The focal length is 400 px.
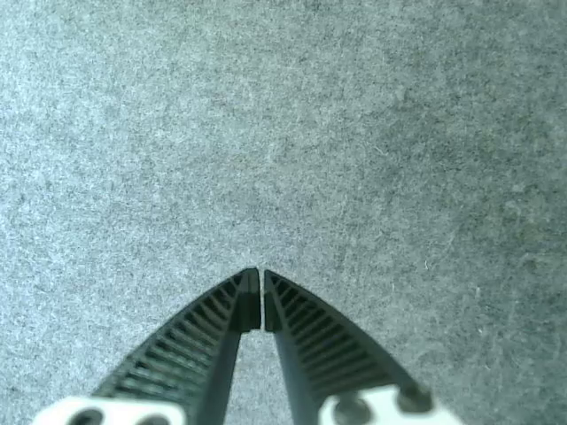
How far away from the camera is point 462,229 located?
10.26 inches

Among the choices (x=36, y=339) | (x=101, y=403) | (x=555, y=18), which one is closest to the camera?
(x=101, y=403)

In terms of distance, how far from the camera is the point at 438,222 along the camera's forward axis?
0.262 meters

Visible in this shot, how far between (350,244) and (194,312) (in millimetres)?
176

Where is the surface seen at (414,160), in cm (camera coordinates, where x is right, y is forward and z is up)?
(8.7, 26.4, 3.5)

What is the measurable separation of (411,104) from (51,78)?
0.847 feet

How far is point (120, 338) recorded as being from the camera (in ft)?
0.953

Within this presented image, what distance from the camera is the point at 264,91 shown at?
0.906 ft

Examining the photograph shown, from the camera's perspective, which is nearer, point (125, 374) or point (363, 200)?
point (125, 374)

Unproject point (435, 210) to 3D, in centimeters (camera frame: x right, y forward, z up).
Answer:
(10.0, 26.2, 0.2)

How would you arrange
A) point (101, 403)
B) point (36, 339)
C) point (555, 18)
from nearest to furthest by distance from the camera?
point (101, 403) → point (555, 18) → point (36, 339)

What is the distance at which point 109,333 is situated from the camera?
29.1 cm

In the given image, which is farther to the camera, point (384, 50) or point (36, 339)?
point (36, 339)

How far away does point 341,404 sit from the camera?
2.96 inches

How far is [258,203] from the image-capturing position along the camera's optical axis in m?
0.277

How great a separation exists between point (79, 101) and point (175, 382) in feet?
0.890

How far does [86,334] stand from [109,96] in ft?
0.571

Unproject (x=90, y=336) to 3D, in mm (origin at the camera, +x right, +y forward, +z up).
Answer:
(-140, 293, -90)

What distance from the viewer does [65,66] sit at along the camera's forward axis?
0.965 ft

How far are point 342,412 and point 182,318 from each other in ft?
0.163

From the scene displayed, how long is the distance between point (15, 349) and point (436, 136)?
340 mm

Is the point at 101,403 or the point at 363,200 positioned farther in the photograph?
the point at 363,200

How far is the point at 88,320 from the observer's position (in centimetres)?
29.3
